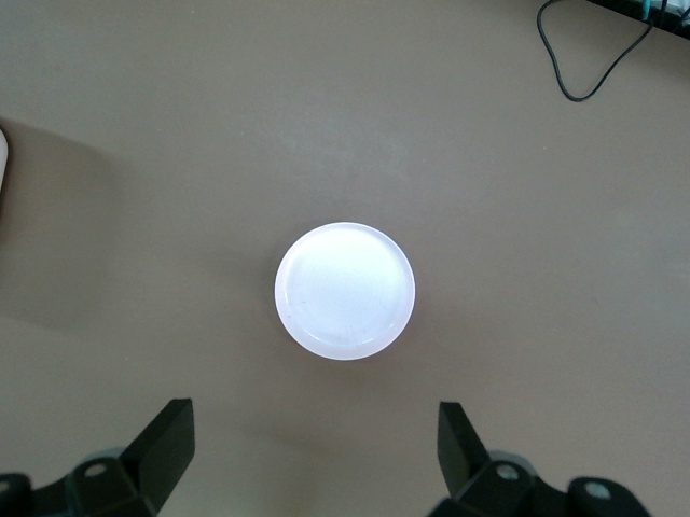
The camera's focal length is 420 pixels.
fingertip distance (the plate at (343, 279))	398 mm
